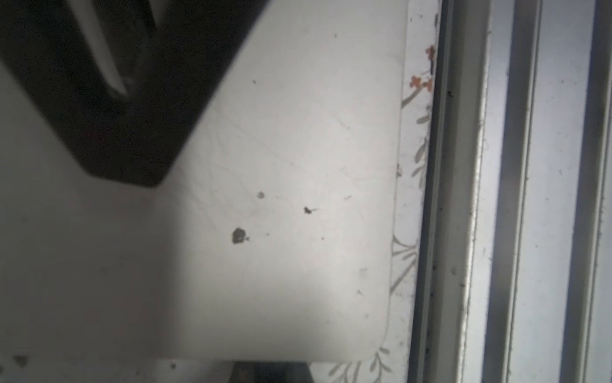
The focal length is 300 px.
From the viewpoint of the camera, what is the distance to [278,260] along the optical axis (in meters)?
0.09

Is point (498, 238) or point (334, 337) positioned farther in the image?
point (498, 238)

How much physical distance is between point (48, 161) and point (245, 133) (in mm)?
53

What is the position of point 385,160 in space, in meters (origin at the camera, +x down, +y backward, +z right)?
(-0.008, -0.092, 0.023)

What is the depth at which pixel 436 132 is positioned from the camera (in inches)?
4.62

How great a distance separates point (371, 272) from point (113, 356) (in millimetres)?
77

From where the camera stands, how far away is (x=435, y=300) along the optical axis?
4.53 inches

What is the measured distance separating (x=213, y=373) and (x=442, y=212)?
9.7 centimetres

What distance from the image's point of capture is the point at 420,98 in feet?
0.36

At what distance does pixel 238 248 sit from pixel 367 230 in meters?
0.04

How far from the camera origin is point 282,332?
86 millimetres

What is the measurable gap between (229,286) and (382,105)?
0.07 m

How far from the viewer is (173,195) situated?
0.265ft

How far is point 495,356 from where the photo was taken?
0.374 feet

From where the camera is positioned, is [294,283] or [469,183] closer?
[294,283]

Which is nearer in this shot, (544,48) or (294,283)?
(294,283)

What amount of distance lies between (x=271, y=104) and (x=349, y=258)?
0.156ft

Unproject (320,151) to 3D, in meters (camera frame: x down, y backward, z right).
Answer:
(-0.011, -0.088, 0.004)

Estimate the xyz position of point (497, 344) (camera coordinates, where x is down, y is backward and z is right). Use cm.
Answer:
(5.3, -11.4, 6.9)

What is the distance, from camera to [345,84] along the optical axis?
0.293ft

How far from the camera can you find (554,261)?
0.379ft
